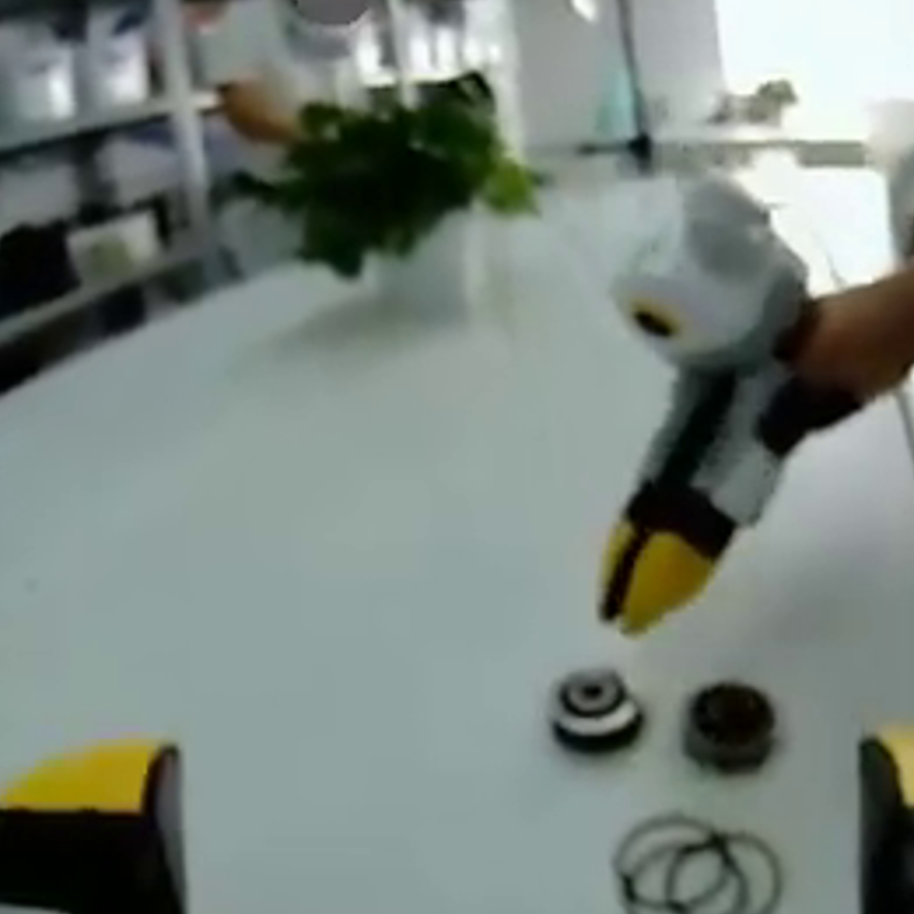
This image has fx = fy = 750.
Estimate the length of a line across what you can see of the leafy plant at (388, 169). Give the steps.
Physical size ≈ 29.7 cm
Edges: (279, 208), (497, 132)
Size in the image = √((497 - 279)² + (208 - 132)²) = 231 px
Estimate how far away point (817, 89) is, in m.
4.492
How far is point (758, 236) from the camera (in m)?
0.299
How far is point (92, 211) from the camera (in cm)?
259.4
